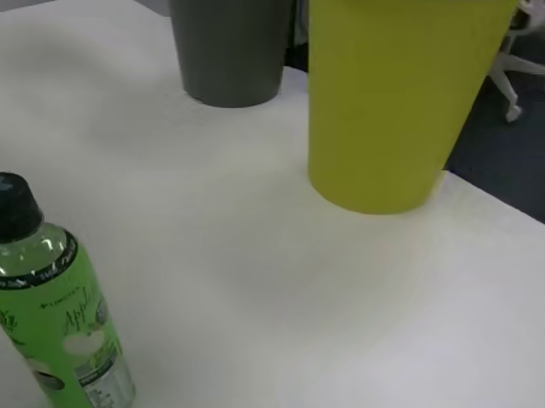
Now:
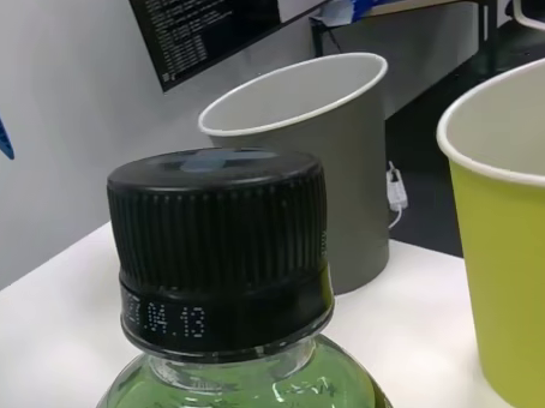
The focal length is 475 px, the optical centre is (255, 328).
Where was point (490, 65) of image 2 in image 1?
out of view
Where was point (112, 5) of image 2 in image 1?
out of view
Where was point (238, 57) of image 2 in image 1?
out of view
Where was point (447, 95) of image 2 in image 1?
hidden
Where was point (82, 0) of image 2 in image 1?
out of view
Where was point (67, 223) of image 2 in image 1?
out of view
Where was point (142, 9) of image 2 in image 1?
out of view
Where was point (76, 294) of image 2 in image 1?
out of view
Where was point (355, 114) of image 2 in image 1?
out of view
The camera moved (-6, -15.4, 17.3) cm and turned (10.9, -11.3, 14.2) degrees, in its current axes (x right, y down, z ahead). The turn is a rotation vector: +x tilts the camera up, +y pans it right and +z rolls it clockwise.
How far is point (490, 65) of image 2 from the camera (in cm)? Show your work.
Match in image 1: out of view, so can't triangulate
Depth by eye ≈ 184.0 cm
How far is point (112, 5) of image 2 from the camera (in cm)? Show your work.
Match in image 1: out of view, so can't triangulate
Depth by eye ≈ 162.8 cm
